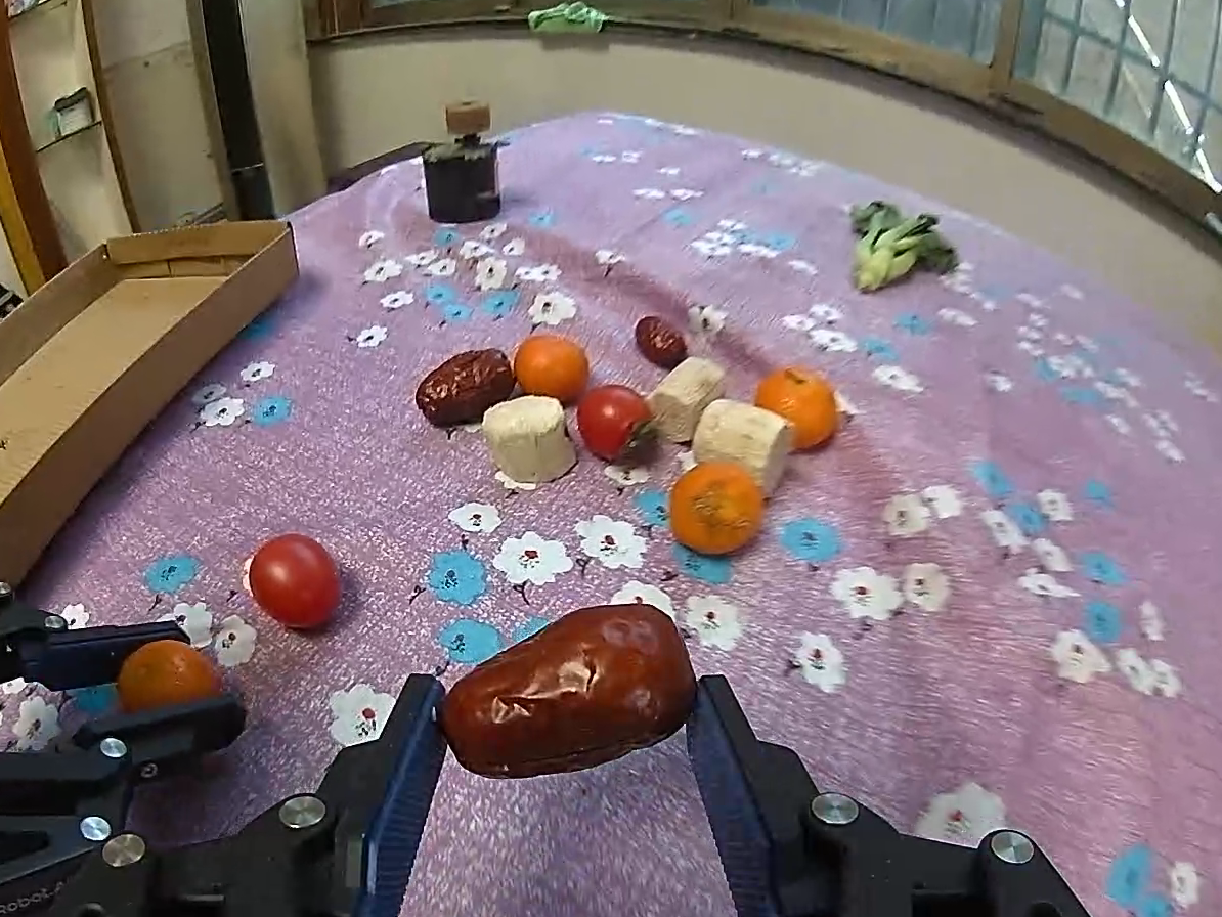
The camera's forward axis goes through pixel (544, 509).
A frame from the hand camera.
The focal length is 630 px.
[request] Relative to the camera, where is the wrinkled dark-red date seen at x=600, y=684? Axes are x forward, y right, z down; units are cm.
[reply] (10.1, 0.6, 2.5)
